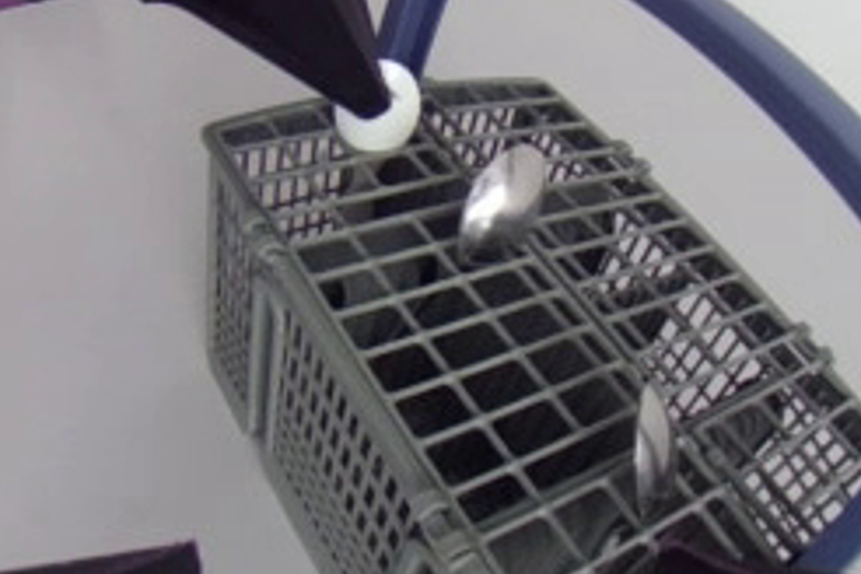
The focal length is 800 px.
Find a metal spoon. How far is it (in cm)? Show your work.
Position in the image: (512, 183)
Endpoints: (473, 264), (530, 149)
Apparent span = sqrt((530 - 473)^2 + (264 - 149)^2) = 128 px
True span ≈ 3.6 cm
Depth = focal length * true span / apparent span = 800 * 3.6 / 128 = 22.5 cm
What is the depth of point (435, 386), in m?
0.198
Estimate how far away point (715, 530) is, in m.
0.189
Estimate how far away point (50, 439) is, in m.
0.293
